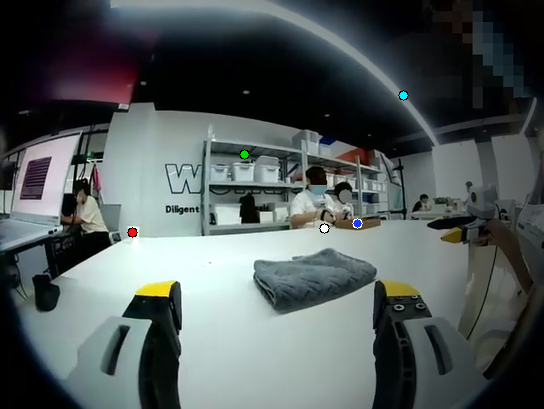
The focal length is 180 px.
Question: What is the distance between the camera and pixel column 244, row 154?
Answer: 9.4 feet

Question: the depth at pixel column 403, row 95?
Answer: 6.1 feet

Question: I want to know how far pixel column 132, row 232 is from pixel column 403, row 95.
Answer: 11.4 feet

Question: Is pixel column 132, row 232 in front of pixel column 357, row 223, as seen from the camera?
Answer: yep

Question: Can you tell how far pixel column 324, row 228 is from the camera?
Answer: 4.4 feet

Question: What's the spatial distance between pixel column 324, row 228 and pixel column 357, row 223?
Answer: 0.9 feet

